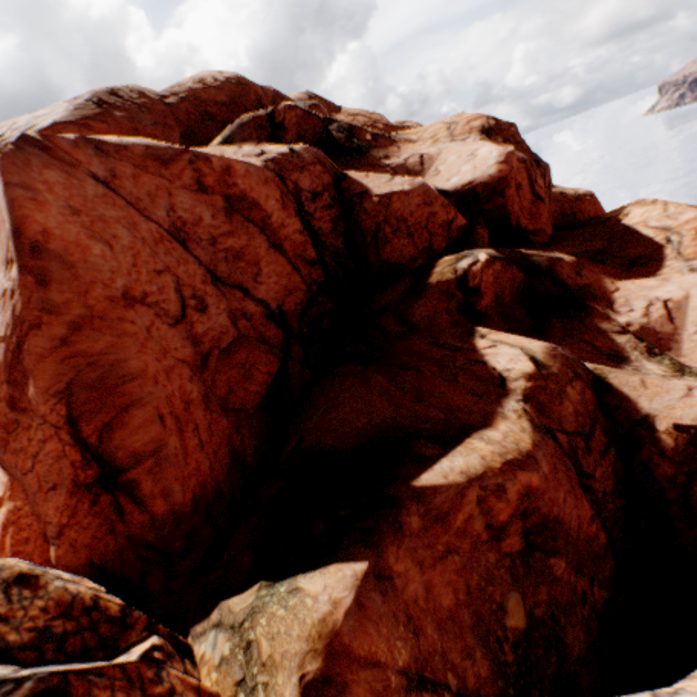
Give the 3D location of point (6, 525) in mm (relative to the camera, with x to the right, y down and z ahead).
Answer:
(-9672, 5037, 13873)

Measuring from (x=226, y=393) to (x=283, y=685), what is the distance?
9.75 m

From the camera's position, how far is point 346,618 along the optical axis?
25.0 ft

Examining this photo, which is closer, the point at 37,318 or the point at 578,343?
the point at 37,318

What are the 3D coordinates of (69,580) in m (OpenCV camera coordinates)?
(-5.19, 4.34, 9.04)

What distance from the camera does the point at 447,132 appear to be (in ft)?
106

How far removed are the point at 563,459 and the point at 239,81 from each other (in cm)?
3144

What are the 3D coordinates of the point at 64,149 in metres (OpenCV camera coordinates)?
(-8.51, -5.97, 15.28)

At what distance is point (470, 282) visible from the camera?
19850mm

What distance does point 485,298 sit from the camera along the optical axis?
2024 centimetres

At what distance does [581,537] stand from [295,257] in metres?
15.3

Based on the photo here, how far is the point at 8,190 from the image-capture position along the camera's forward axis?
12.6 metres

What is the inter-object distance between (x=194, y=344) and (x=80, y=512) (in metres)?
5.84

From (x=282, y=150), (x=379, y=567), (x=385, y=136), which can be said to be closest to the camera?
(x=379, y=567)

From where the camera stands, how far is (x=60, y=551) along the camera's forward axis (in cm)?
1233

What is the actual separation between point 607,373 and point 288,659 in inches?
570

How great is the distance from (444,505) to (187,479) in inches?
246

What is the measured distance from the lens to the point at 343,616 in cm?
754

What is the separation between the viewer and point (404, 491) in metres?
10.2

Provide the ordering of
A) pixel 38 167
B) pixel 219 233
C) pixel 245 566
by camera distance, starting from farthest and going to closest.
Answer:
pixel 219 233 → pixel 38 167 → pixel 245 566

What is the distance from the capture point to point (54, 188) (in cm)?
1375

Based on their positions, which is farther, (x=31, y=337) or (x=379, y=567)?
(x=31, y=337)
